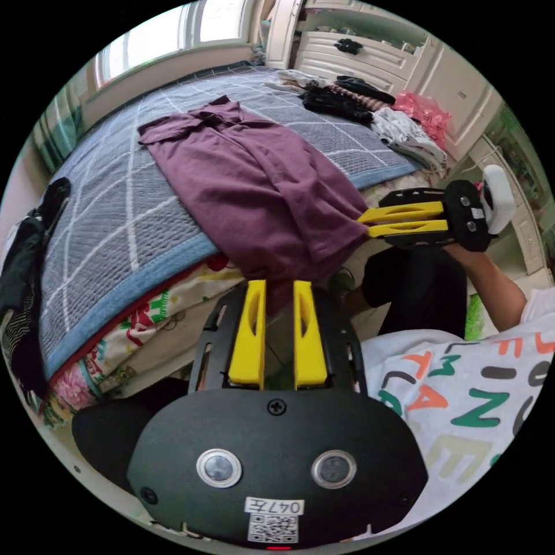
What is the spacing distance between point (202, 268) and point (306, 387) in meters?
0.15

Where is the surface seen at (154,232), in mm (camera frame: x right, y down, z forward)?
(-162, -64, 167)

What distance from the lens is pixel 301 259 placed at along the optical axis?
0.632ft

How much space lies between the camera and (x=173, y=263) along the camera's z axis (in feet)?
0.51

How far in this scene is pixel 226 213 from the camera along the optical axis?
17.5 cm

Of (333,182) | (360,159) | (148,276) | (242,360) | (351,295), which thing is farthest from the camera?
(351,295)

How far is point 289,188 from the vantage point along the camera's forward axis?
179 mm

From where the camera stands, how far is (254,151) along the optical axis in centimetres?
20.9

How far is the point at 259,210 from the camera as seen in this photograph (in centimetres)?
18.1

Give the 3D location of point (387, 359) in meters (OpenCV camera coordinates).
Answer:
(0.158, 0.115, 0.192)

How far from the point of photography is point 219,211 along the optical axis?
0.573ft

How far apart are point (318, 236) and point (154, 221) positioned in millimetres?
221

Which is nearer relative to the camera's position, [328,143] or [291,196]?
[291,196]

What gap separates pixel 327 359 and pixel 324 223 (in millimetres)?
163

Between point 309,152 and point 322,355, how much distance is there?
0.31m

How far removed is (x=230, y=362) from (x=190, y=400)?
0.084 feet

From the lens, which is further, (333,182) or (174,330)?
(333,182)

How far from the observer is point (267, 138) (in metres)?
0.25

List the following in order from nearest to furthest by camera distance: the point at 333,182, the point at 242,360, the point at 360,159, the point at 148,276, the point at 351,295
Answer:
1. the point at 242,360
2. the point at 148,276
3. the point at 333,182
4. the point at 360,159
5. the point at 351,295

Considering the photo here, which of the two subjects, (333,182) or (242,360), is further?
(333,182)

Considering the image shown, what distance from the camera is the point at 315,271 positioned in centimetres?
20.0

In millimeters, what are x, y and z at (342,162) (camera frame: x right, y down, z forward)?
(128, -245, 265)
